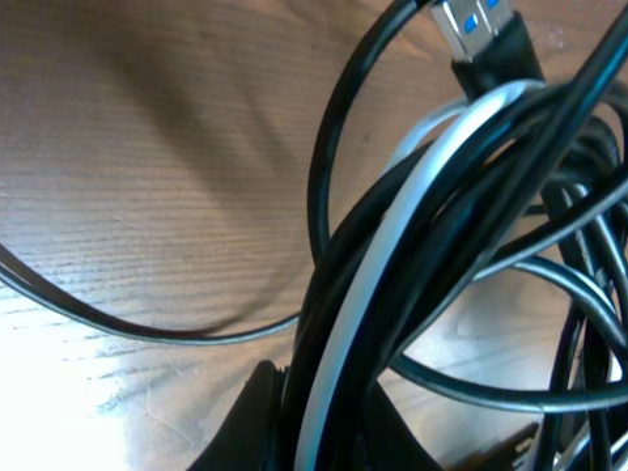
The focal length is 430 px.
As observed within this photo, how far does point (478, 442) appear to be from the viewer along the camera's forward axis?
17.35 inches

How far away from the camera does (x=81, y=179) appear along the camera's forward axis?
0.576ft

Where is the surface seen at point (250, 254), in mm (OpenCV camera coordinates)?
(-34, 10, 231)

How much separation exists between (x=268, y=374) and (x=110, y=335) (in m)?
0.141

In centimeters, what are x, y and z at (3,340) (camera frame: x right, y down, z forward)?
(-12.6, 4.3, 17.0)

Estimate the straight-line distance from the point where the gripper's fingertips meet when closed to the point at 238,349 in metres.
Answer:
0.153

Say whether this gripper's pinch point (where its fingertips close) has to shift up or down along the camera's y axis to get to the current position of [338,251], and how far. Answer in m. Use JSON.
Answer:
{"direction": "up", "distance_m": 0.031}

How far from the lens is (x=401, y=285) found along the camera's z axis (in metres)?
0.077

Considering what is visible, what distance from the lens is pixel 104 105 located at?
17.5 centimetres

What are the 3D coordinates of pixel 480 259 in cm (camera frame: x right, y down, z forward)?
(3.1, 0.5, 7.9)

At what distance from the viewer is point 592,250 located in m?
0.114

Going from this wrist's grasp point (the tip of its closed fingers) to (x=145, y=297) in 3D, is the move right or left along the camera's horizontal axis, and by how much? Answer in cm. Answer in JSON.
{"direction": "left", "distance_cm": 7.9}

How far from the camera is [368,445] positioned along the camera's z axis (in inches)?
2.47

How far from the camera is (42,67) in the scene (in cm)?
16.0

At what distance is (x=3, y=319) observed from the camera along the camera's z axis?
169 mm

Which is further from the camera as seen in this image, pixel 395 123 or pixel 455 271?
pixel 395 123

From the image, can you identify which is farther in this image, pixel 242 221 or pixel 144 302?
pixel 242 221

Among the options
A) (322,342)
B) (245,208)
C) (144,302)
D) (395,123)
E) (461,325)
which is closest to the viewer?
(322,342)

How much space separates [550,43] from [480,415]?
1.175 feet

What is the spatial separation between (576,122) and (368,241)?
0.043 meters

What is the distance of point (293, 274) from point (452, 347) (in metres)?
0.196

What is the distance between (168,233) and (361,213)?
142 millimetres

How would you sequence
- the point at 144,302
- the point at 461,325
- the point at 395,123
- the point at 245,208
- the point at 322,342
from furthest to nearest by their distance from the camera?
the point at 461,325, the point at 395,123, the point at 245,208, the point at 144,302, the point at 322,342

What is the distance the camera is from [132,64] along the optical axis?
0.178 m

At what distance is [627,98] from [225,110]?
6.38 inches

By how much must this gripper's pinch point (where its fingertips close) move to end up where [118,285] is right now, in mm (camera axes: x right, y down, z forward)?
(-88, -11, 98)

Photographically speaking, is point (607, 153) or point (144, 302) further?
point (144, 302)
